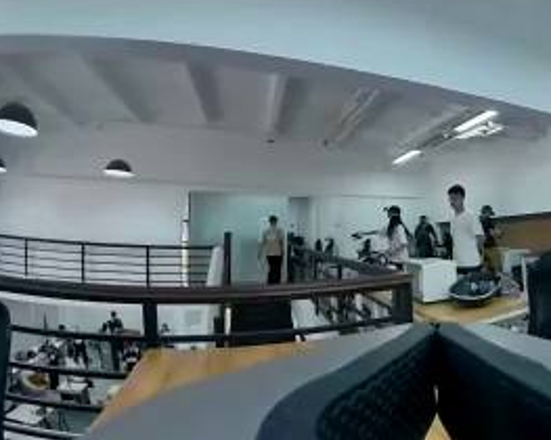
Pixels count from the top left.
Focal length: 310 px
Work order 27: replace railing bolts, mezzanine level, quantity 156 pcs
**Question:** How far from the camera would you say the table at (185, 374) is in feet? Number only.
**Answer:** 3.8

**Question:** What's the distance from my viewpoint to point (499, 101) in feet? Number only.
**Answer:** 5.5

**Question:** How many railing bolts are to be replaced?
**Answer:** The work order calls for 156 pcs of railing bolts.

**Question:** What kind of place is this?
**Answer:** It is an upper level with railings in a large white-walled indoor workspace, overlooking a lower floor.

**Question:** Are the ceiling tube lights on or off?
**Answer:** On

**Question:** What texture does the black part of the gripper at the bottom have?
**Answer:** A bumpy, grid-like texture

